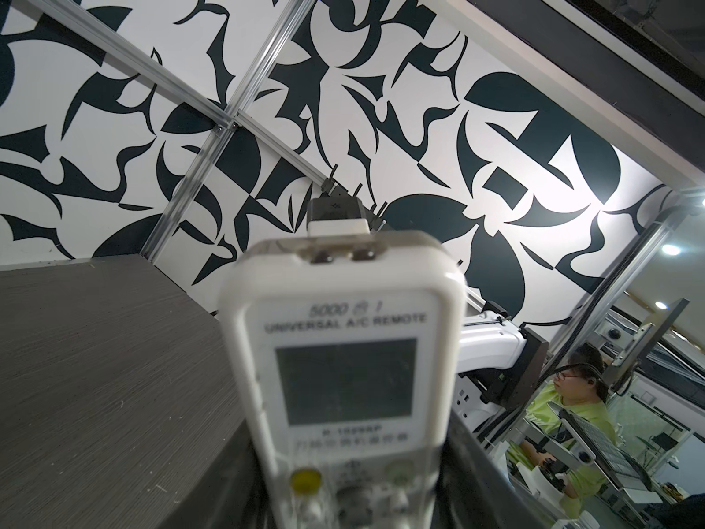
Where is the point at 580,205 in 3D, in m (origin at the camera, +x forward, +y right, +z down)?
(0.725, 0.559, -0.136)

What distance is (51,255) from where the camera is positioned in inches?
23.55

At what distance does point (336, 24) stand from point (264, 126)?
0.31 m

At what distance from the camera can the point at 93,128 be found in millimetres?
524

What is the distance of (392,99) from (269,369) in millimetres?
816

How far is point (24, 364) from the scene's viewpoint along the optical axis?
0.41 metres

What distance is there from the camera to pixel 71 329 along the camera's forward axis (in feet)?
1.64

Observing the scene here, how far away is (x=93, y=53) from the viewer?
1.489 feet

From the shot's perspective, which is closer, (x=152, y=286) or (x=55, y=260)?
(x=55, y=260)

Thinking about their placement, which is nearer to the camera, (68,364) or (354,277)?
(354,277)

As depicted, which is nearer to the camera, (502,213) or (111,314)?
(111,314)

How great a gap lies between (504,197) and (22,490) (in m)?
0.93

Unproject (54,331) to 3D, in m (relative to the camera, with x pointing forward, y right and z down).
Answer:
(0.477, -0.481, 0.100)

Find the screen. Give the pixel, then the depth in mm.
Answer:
(346, 382), 64 mm

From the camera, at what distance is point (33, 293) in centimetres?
50.3

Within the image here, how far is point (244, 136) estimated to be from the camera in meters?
0.80

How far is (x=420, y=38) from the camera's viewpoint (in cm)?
73.0

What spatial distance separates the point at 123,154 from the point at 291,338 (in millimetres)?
755
